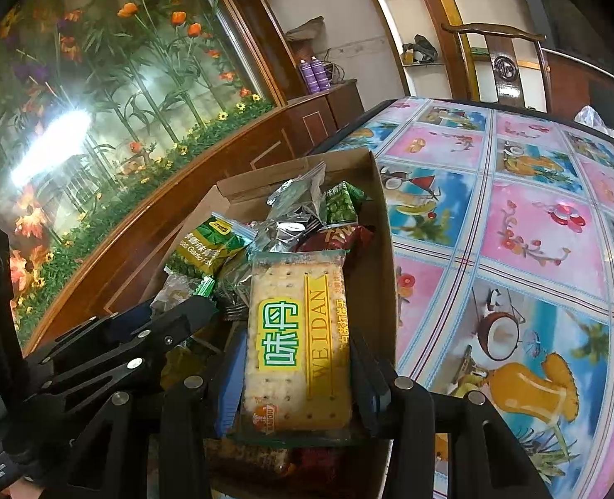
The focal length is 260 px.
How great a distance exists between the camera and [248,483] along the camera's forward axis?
0.082 meters

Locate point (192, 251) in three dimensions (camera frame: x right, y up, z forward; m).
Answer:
(-0.083, -0.001, 0.173)

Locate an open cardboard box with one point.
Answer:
[382, 238]

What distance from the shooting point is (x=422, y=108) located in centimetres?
43.1

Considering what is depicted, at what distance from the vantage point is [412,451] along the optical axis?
1.74 inches

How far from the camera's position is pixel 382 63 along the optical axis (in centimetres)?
122.7

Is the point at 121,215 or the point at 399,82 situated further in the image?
the point at 399,82

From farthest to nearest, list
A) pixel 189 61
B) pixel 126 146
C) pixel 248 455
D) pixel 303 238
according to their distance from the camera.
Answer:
1. pixel 189 61
2. pixel 126 146
3. pixel 303 238
4. pixel 248 455

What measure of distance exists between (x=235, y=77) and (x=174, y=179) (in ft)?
2.140

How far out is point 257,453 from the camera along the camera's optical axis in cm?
9.3

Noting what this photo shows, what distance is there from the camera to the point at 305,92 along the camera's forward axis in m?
1.321

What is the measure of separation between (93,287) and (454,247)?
96.0 cm

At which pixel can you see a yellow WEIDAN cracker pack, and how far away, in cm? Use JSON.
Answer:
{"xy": [295, 313], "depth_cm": 11.5}

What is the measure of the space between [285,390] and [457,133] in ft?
1.384

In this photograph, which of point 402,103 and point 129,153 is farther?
point 129,153

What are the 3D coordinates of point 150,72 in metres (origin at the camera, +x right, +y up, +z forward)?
(-0.630, 0.751, 0.716)

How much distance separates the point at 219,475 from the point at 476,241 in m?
0.236

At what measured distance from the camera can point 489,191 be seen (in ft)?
0.681

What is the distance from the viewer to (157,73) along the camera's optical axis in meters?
0.742
